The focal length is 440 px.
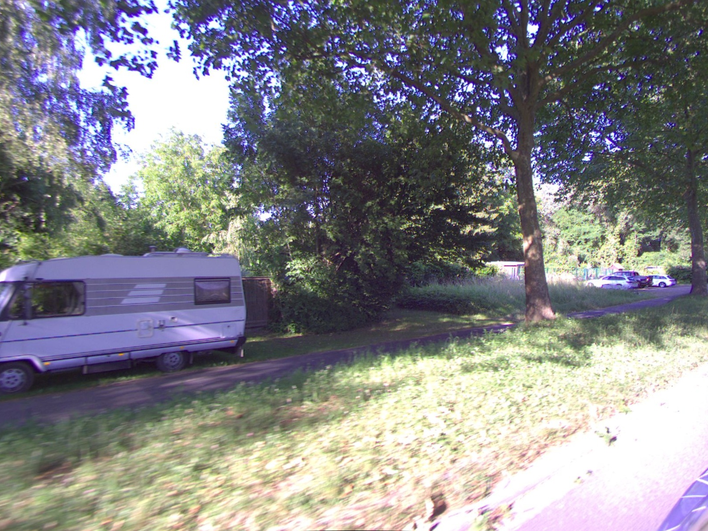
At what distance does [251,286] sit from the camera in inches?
663

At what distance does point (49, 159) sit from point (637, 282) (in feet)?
152

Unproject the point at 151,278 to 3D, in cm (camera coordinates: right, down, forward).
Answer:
(-458, 27, 995)

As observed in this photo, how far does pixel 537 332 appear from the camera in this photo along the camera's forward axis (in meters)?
8.78

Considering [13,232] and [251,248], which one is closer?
[13,232]

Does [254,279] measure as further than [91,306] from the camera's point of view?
Yes

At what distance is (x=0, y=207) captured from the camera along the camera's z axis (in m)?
11.3

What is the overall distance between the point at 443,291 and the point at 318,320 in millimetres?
9448

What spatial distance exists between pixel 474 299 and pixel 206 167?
3634 cm

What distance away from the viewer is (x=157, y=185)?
44554mm

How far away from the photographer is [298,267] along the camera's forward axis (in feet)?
55.7

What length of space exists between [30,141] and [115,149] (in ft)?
10.2

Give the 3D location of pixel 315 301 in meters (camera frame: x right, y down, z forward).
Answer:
(-1.55, 1.39, 17.60)

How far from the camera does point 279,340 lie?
14991 mm

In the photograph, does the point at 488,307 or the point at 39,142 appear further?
the point at 488,307

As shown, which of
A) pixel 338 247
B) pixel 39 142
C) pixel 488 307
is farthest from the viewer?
pixel 488 307

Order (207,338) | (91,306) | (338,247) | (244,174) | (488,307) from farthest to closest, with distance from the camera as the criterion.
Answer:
(488,307) → (338,247) → (244,174) → (207,338) → (91,306)

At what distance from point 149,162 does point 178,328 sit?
45555 millimetres

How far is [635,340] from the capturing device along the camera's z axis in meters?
7.49

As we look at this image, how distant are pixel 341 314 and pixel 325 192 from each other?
4.62 metres

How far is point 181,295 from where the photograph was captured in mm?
10351

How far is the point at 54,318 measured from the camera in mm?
8742

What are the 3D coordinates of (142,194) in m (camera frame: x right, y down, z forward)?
(-24.99, -8.08, 51.98)
